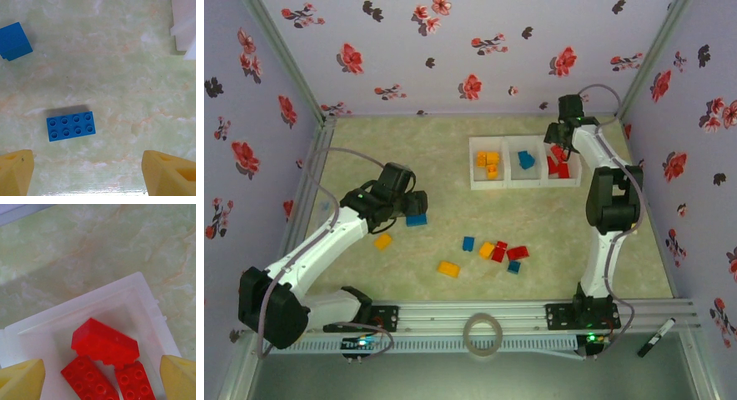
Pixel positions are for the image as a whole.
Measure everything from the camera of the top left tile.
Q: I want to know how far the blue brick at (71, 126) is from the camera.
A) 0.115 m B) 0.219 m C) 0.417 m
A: B
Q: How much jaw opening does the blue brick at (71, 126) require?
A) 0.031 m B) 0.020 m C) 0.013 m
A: A
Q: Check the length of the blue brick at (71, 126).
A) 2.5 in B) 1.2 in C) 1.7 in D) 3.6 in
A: A
